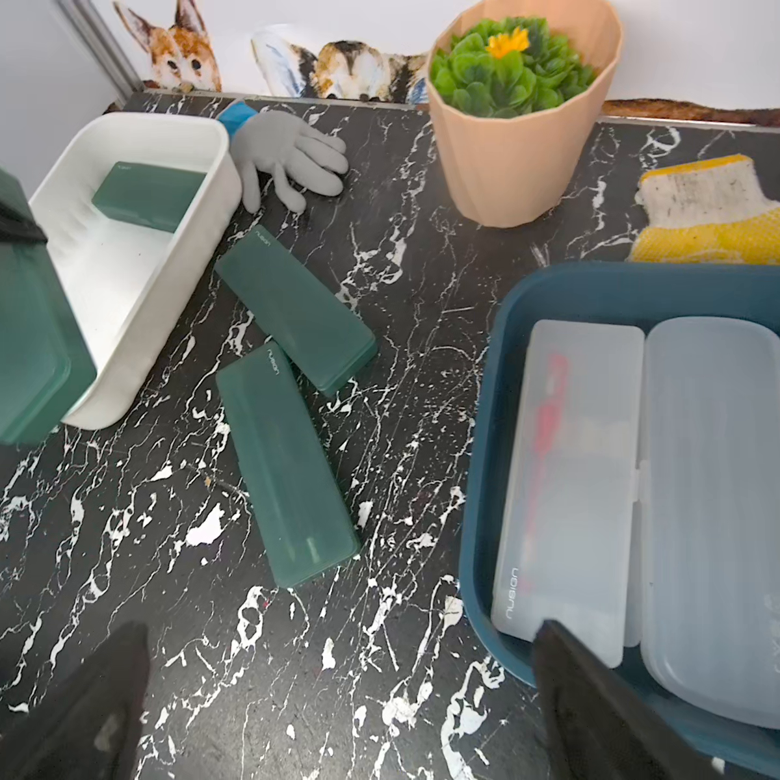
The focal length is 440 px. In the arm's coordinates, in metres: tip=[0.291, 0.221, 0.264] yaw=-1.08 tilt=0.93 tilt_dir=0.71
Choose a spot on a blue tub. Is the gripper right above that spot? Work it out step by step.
Blue tub: pixel (626, 294)
Where the gripper would land: (441, 622)
Offset right in the image ≈ 0.146 m
Offset up in the image ≈ 0.191 m
Image right, in the arm's axes = (cos(yaw), sin(yaw)) = (cos(-1.08), sin(-1.08)) = (0.471, -0.882)
Image up, in the arm's axes = (-sin(yaw), cos(yaw)) = (0.882, 0.471)
Move = offset right × image right + offset up × image up = 0.146 × (0.471, -0.882) + 0.191 × (0.882, 0.471) = (0.237, -0.039) m
Goal = tip + move = (0.291, 0.221) + (0.237, -0.039) = (0.528, 0.182) m
Length of the move = √(0.237² + (-0.039)²) = 0.240 m
Lined up (within 0.02 m)? 0.240 ≥ 0.02, so no
